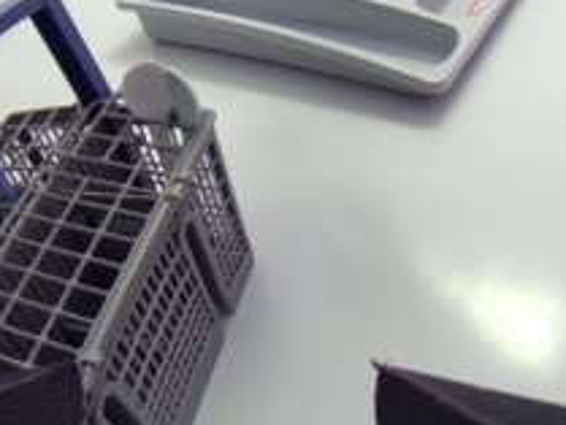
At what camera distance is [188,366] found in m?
0.32

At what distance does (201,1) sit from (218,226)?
0.40m

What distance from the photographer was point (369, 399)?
320 millimetres

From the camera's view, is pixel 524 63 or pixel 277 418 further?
pixel 524 63

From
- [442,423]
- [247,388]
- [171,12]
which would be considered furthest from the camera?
[171,12]

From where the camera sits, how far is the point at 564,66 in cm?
48.7

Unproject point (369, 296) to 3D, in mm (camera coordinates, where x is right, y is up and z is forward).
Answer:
(53, -51, 367)

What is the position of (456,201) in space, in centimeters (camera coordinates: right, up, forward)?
(11.8, 0.7, 40.5)

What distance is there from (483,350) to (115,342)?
201mm

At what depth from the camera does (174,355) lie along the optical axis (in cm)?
30.1

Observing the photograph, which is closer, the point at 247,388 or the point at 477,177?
the point at 247,388

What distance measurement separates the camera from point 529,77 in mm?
485

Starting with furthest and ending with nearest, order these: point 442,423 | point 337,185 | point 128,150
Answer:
point 337,185
point 128,150
point 442,423

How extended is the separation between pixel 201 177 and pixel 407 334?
147 millimetres

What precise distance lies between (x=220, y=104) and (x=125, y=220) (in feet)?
0.89

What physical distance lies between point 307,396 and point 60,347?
0.486 feet

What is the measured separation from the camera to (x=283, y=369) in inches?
13.48

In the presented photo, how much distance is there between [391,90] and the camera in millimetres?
498

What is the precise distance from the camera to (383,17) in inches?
20.84

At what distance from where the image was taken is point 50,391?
0.294 ft

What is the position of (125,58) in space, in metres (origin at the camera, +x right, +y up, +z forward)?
(-0.166, 0.165, 0.623)

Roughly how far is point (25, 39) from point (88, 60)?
49.1cm

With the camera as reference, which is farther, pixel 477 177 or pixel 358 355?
pixel 477 177
